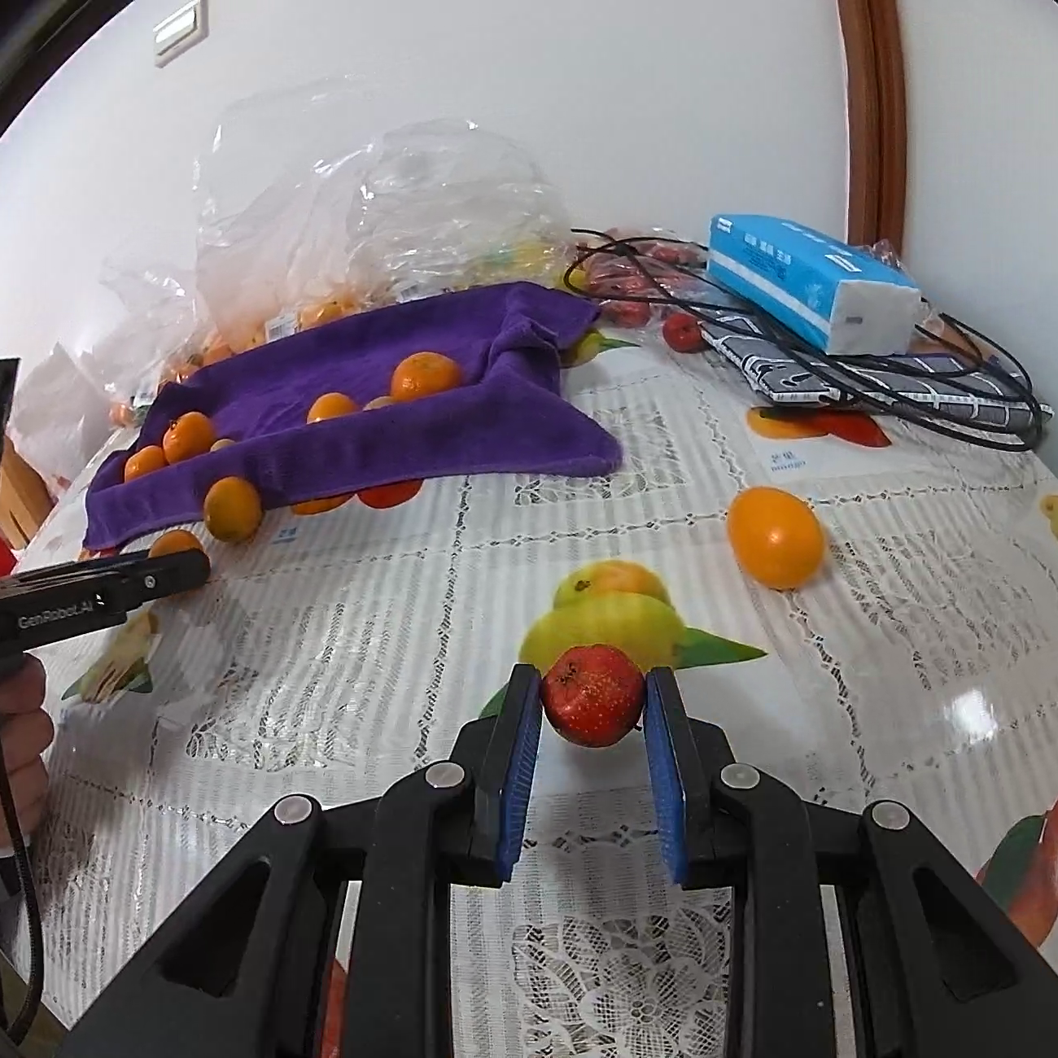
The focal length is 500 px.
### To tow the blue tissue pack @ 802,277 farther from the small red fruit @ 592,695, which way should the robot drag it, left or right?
right

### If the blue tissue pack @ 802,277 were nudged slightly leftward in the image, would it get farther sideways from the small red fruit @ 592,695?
no

